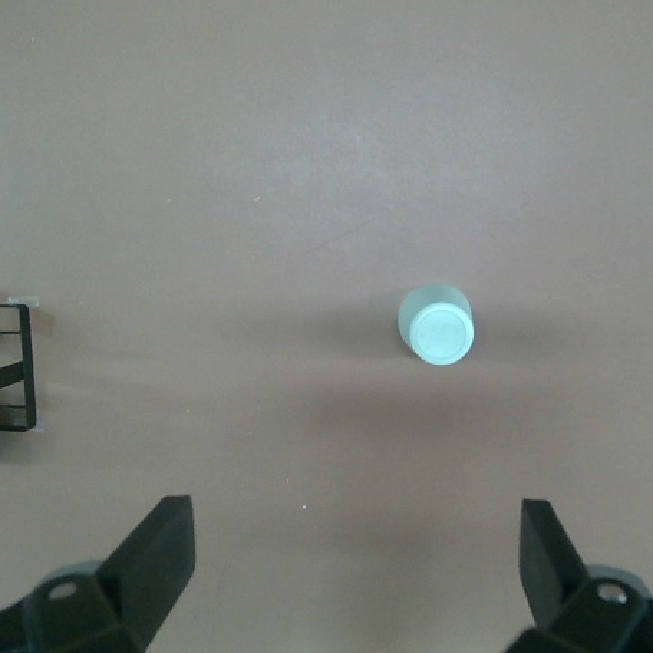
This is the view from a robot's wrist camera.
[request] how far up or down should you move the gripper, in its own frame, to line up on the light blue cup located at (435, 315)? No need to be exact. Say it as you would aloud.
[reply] Up: two centimetres
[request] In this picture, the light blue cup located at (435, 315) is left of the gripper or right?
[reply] Right
